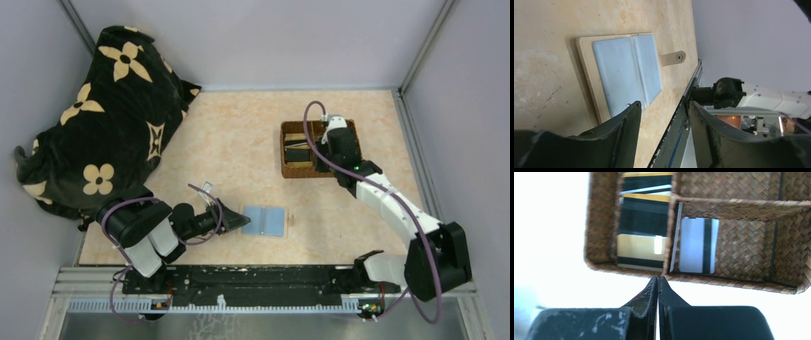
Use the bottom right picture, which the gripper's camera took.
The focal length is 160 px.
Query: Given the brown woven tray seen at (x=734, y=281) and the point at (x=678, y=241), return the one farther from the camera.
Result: point at (x=678, y=241)
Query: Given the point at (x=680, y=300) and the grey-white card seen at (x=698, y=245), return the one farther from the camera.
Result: grey-white card seen at (x=698, y=245)
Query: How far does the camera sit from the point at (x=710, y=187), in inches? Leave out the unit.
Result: 9.8
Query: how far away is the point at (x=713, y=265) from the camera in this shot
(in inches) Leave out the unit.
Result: 9.7
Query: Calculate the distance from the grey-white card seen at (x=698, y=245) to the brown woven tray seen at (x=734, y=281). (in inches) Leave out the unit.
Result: 3.3
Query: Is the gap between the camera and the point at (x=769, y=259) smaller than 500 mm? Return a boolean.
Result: true
